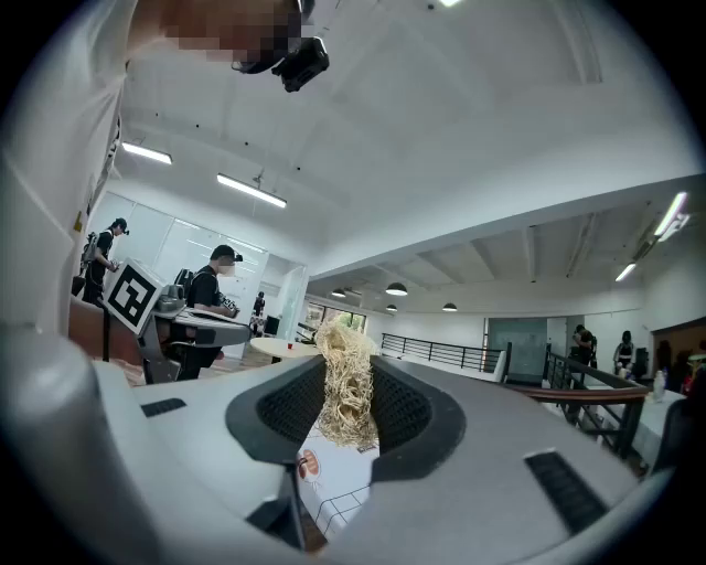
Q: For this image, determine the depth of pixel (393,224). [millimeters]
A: About 2015 millimeters from the camera.
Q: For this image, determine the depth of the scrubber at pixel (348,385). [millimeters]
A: About 93 millimeters from the camera.
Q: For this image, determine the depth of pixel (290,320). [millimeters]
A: About 3629 millimeters from the camera.
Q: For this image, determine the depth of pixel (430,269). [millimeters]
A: About 5026 millimeters from the camera.
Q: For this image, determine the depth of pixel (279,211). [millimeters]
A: About 3423 millimeters from the camera.
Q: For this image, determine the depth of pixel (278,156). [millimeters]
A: About 2445 millimeters from the camera.
